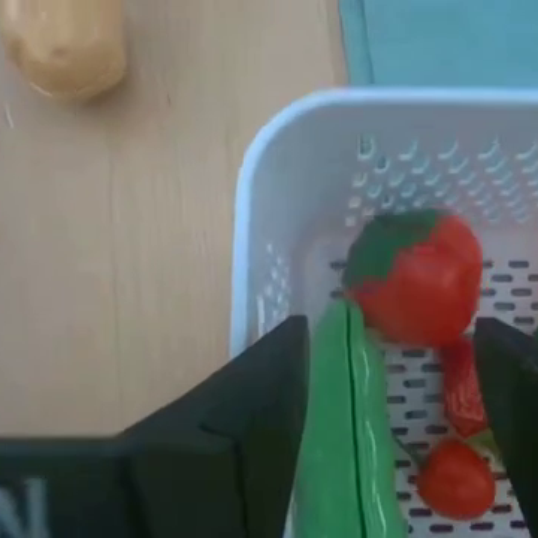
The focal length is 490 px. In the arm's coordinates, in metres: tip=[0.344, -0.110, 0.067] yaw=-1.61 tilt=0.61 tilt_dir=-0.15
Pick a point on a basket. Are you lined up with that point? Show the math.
Basket: at (529, 159)
Going straight down, the gripper lands at: (364, 358)
Offset right in the image: about 0.044 m
Offset up in the image: about 0.054 m
Image right, in the arm's axes = (cos(yaw), sin(yaw)) = (cos(-1.61), sin(-1.61)) = (-0.039, -0.999)
Image up, in the arm's axes = (-sin(yaw), cos(yaw)) = (0.999, -0.039)
Move = offset right * image right + offset up * image up = 0.044 * (-0.039, -0.999) + 0.054 * (0.999, -0.039) = (0.052, -0.046) m
Target = tip + move = (0.344, -0.110) + (0.052, -0.046) = (0.396, -0.156) m
Distance to move = sqrt(0.052^2 + (-0.046)^2) = 0.069 m
Lined up (within 0.02 m)? 0.069 >= 0.02, so no
